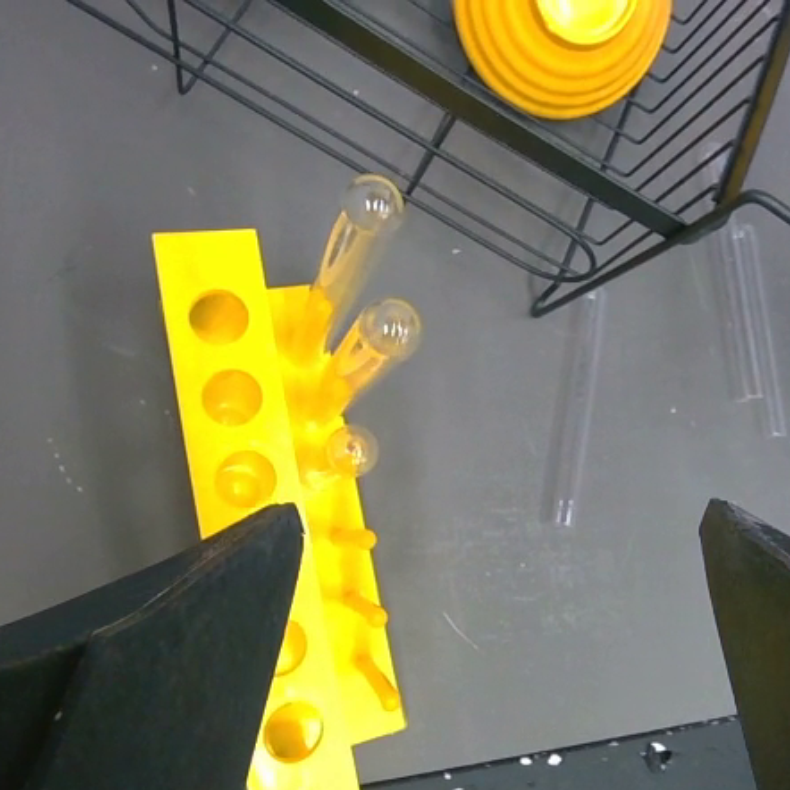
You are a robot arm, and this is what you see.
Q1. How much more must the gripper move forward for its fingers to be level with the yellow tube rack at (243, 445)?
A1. Still 8.2 centimetres.

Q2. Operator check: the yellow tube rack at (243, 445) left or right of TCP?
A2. Left, I think.

